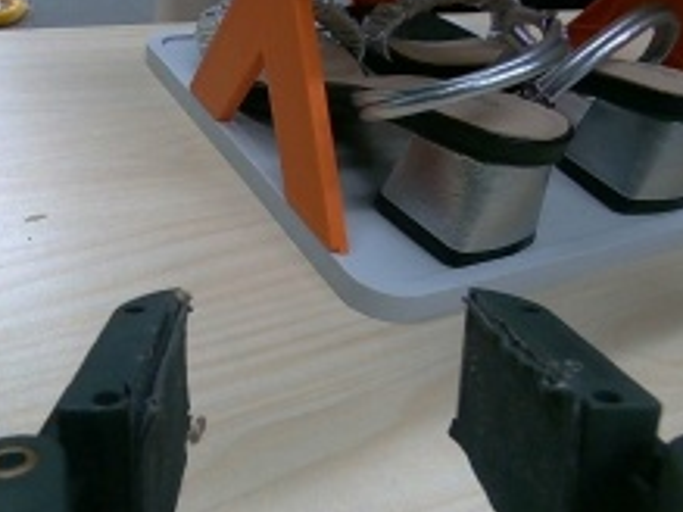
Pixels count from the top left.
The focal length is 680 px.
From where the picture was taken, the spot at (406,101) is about 8.4 inches away.
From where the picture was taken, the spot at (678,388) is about 9.7 inches away.
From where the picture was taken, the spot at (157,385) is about 3.0 inches away.
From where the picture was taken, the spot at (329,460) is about 7.5 inches away.
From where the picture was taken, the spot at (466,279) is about 10.0 inches away.
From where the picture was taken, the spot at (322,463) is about 7.4 inches away.
